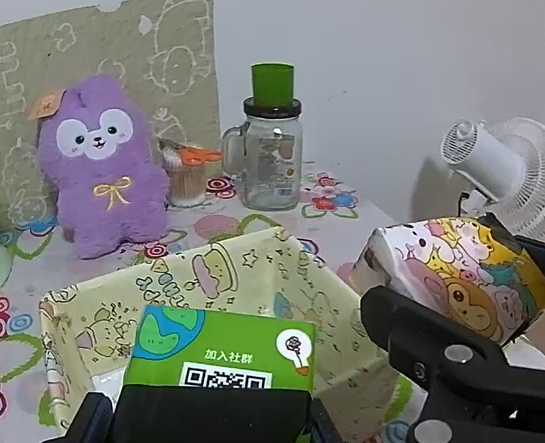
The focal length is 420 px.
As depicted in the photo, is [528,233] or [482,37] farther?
[482,37]

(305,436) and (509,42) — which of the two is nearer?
(305,436)

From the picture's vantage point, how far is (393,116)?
775 mm

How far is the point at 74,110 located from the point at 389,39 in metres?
0.54

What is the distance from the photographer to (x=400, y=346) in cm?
10.5

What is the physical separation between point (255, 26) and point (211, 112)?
148 mm

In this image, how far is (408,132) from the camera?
811 millimetres

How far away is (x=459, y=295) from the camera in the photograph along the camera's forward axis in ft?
0.40

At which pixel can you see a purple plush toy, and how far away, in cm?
(103, 165), 44.6 cm

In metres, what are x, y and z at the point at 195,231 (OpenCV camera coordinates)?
(-0.095, 0.012, 0.512)

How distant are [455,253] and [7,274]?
0.48m

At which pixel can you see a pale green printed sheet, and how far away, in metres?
[86, 49], 0.478 metres

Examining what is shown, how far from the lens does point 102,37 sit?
1.581ft

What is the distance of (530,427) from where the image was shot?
0.222ft

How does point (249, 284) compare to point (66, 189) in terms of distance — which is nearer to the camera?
point (249, 284)

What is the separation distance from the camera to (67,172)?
43.9 cm

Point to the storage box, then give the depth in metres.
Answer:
[332,295], 0.285 metres

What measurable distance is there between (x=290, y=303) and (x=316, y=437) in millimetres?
244

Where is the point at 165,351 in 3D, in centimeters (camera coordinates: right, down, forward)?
(-2.8, 3.5, 10.6)

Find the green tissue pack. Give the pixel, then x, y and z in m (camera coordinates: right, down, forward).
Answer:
[216, 432], at (-0.012, 0.050, 0.090)

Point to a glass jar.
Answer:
(270, 158)

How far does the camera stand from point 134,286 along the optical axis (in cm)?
28.6
